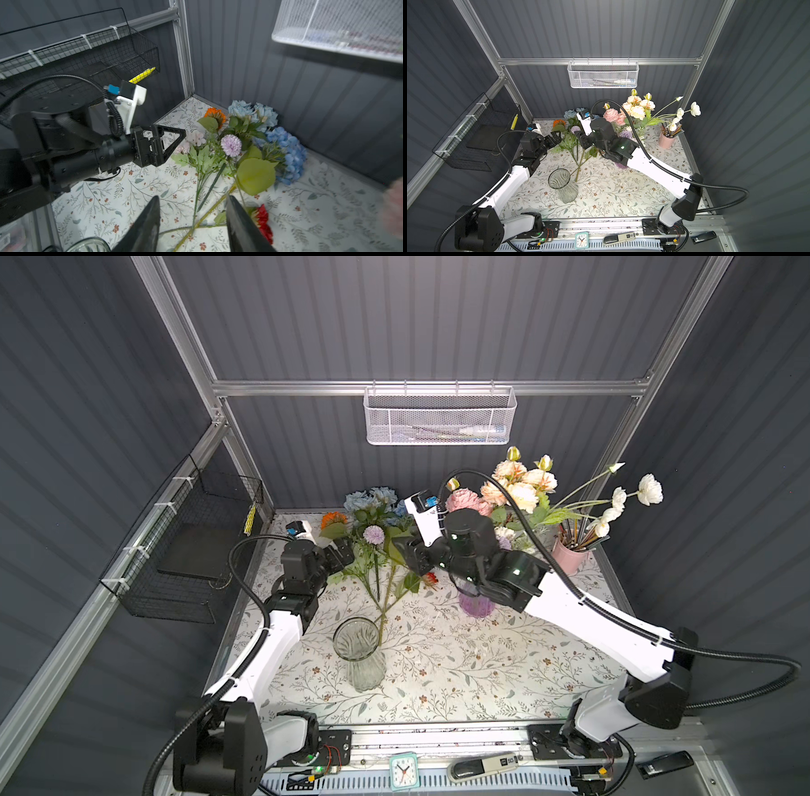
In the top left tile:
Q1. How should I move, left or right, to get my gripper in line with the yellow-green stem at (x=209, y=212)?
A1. right

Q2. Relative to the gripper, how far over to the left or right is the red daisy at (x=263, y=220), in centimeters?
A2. 16.9 centimeters to the right

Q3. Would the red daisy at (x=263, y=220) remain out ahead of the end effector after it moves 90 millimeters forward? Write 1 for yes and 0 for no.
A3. 1

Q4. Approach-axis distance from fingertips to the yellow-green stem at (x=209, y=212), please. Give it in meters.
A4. 0.191 meters

